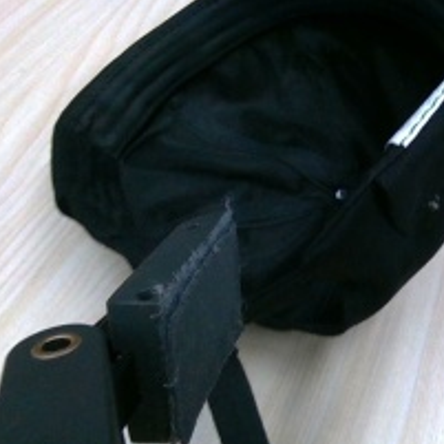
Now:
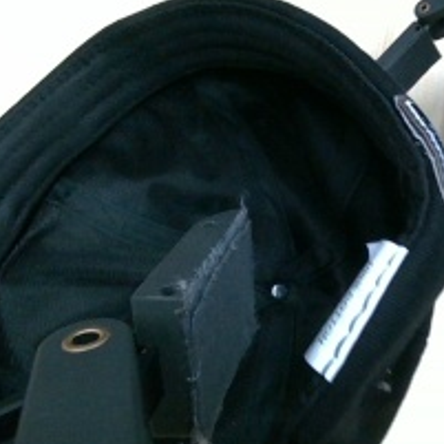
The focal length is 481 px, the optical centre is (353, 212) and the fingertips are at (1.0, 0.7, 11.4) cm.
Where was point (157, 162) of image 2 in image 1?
[253, 91]
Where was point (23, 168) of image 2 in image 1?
[156, 74]
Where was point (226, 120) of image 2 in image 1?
[312, 62]
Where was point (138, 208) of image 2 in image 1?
[232, 125]
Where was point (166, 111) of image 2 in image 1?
[266, 50]
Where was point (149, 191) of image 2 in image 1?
[242, 113]
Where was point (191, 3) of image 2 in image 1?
out of view
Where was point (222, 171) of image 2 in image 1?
[302, 105]
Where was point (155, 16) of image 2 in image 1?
out of view
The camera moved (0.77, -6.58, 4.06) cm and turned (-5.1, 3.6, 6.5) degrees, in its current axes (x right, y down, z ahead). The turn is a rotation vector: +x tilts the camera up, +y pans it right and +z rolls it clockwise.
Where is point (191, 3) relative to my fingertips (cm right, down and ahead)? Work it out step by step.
In image 1: out of view, so can't triangulate
Depth ≈ 18.0 cm
Right of the camera = (x - centre x) · depth / focal length = (191 - 353) · 18.0 / 481 = -6.1 cm
Down from the camera = (y - centre y) · depth / focal length = (3 - 212) · 18.0 / 481 = -7.8 cm
Offset = (right, down, depth) - fingertips = (-6.1, -7.8, 18.0) - (1.0, 0.7, 11.4) = (-7.1, -8.5, 6.6) cm
Between the fingers? no
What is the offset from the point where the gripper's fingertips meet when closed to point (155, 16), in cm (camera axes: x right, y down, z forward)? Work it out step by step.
In image 1: out of view, so can't triangulate
Depth ≈ 18.6 cm
Right of the camera = (x - centre x) · depth / focal length = (155 - 353) · 18.6 / 481 = -7.7 cm
Down from the camera = (y - centre y) · depth / focal length = (16 - 212) · 18.6 / 481 = -7.6 cm
Offset = (right, down, depth) - fingertips = (-7.7, -7.6, 18.6) - (1.0, 0.7, 11.4) = (-8.7, -8.3, 7.2) cm
Between the fingers? no
